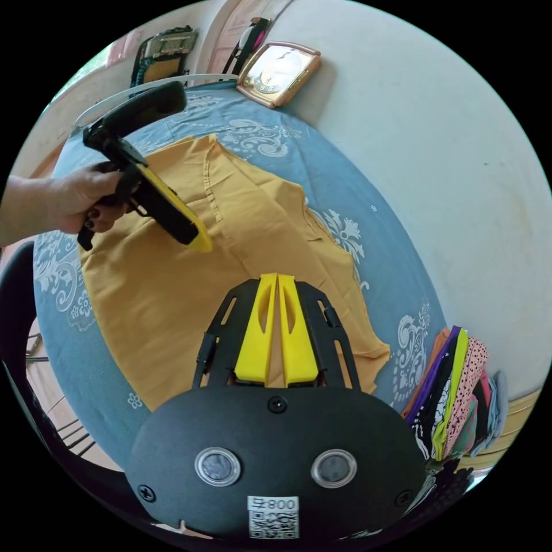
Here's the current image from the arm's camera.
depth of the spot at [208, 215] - 28 centimeters
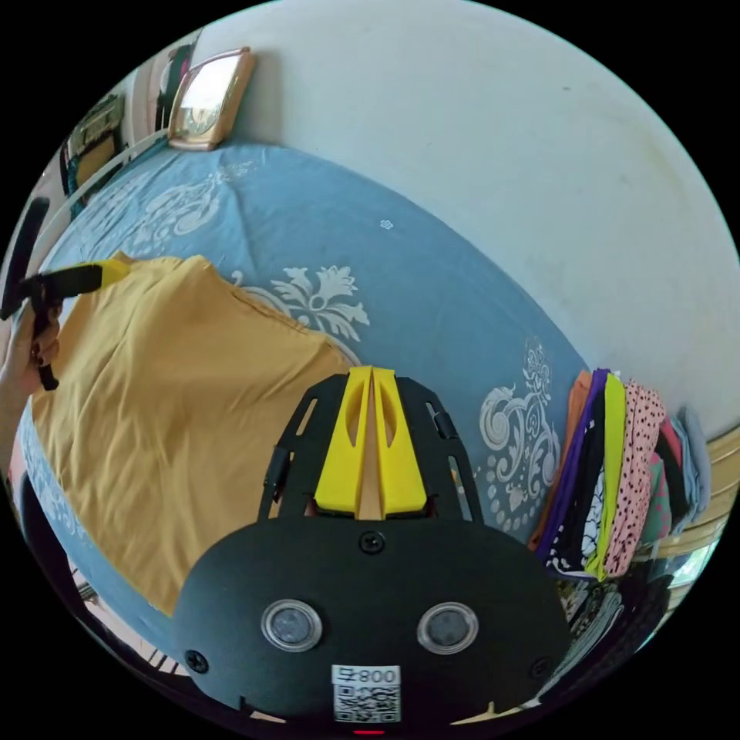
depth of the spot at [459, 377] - 34 centimeters
